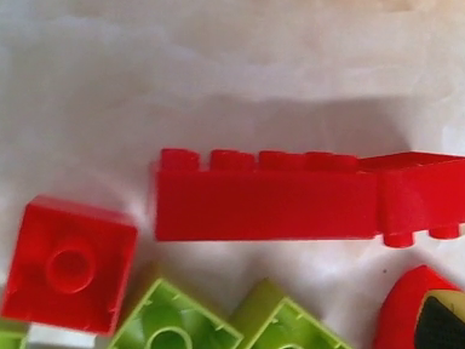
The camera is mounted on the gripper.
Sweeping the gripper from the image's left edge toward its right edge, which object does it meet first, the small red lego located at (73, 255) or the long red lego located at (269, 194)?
The small red lego.
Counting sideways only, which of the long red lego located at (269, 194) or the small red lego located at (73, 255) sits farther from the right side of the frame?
The small red lego.
